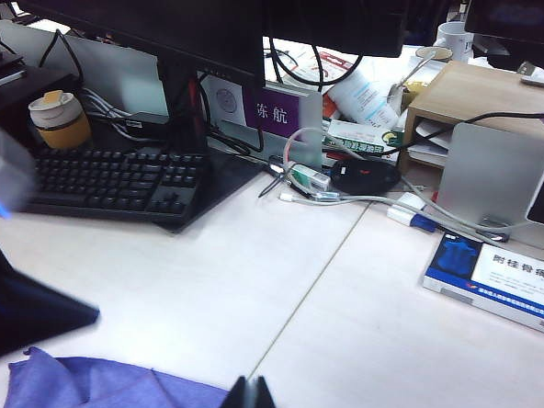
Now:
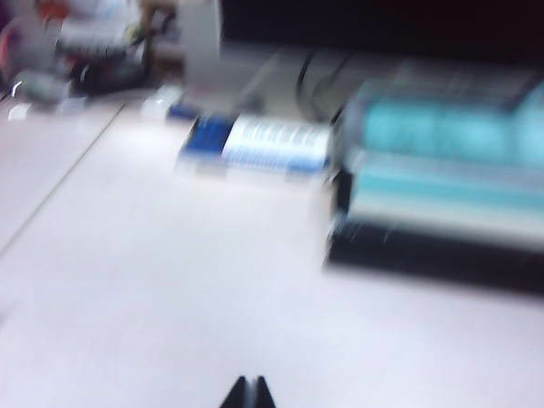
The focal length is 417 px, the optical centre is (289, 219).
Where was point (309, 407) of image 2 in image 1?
out of view
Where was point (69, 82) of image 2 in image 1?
[329, 178]
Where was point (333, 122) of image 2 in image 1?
out of view
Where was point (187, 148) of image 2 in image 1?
[437, 267]
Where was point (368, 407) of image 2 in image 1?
out of view
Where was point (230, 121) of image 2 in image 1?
[478, 242]
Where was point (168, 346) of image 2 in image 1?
out of view
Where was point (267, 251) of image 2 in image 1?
out of view
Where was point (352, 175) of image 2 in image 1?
out of view
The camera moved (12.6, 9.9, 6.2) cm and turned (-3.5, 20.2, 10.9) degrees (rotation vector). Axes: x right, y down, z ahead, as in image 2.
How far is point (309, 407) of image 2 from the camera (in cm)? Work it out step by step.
In image 1: out of view, so can't triangulate
Depth by eye ≈ 32.4 cm
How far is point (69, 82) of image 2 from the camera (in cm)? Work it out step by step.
In image 1: (329, 178)
Lens distortion: small
Without the rotation = (329, 178) rotated by (3.5, -20.2, -10.9) degrees = (168, 158)
Disparity in x = 168 - 69 = 99 px
Pixels from centre = 168 - 289 = -121 px
Depth = (focal length · move right - pixels from centre · move ahead) / disparity = (417 · 12.6 - (-121) · 6.2) / 99 = (5254.2 - (-750.2)) / 99 = 6004.4 / 99 = 60.7 cm
